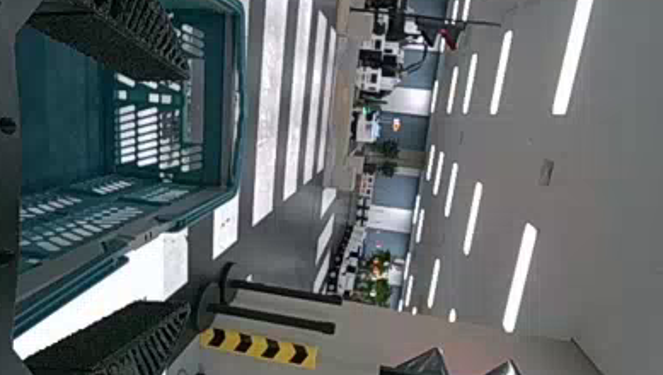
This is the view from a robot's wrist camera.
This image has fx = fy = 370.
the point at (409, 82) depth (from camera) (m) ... 14.25
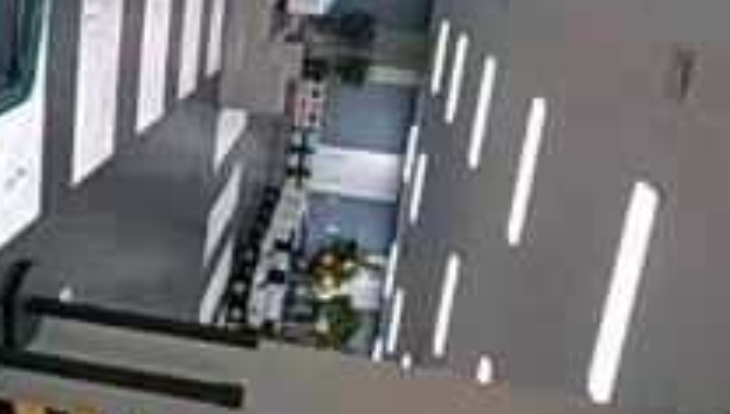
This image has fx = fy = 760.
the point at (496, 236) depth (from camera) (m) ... 7.41
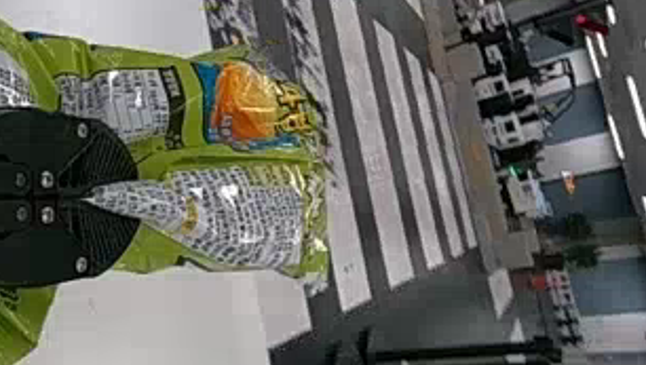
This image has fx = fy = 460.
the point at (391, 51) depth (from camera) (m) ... 4.44
